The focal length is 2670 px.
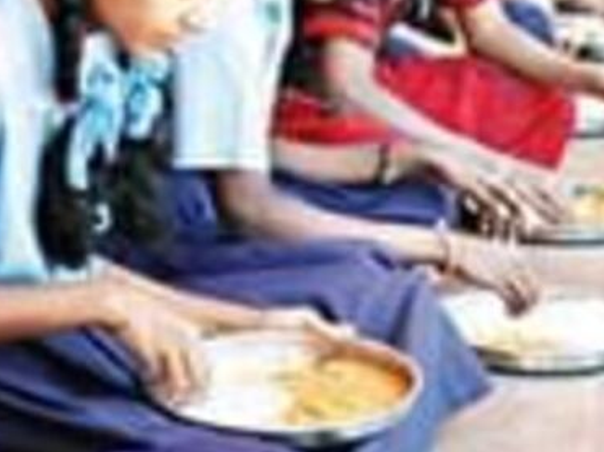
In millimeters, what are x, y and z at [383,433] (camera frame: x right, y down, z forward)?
(104, 266, 3419)

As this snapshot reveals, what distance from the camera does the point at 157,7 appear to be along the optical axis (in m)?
3.15

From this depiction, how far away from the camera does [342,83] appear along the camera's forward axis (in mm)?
4254

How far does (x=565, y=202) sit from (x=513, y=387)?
2.61 ft

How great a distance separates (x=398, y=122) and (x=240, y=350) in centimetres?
92

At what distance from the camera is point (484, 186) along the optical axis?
4256 mm

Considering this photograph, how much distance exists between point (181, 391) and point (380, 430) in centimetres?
26

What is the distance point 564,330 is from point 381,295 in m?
0.61

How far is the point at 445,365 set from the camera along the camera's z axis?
3.82m

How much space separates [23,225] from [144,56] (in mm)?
312

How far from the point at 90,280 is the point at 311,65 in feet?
3.65

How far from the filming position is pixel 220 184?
385 centimetres

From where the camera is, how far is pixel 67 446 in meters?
3.20

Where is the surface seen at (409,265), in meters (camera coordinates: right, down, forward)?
(0.16, 0.06, 3.99)

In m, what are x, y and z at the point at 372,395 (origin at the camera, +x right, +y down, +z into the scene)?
(0.09, 0.22, 3.46)

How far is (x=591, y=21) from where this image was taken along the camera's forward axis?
6354mm

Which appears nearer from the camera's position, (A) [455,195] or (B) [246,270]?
(B) [246,270]

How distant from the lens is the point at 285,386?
11.3 ft

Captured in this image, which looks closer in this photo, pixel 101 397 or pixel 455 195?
pixel 101 397

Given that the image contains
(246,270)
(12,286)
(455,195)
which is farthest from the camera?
(455,195)

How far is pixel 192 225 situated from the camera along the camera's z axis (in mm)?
3868

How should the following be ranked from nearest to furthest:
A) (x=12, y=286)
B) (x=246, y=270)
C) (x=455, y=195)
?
1. (x=12, y=286)
2. (x=246, y=270)
3. (x=455, y=195)

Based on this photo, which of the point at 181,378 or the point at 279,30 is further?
the point at 279,30
